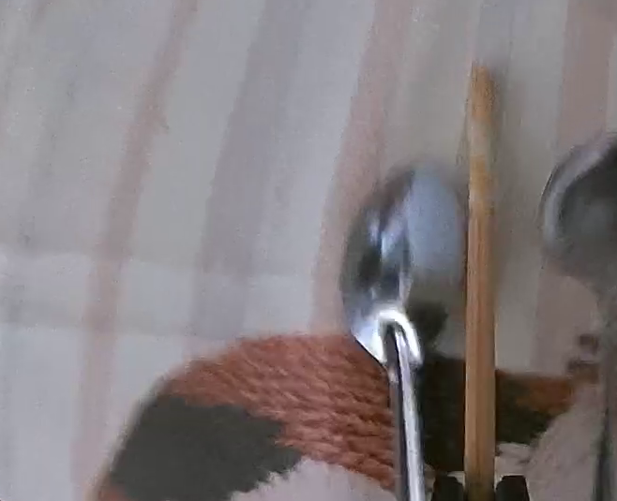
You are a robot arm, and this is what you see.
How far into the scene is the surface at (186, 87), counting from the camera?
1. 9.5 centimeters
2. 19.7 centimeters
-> 2
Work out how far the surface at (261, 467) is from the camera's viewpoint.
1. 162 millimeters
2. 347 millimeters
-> 1
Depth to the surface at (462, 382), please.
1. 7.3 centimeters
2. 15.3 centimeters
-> 2
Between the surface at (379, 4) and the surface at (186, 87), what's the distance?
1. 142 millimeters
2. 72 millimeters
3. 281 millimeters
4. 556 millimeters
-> 2
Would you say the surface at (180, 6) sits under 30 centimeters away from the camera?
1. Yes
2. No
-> 1
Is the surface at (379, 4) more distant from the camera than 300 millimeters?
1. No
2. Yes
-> 1
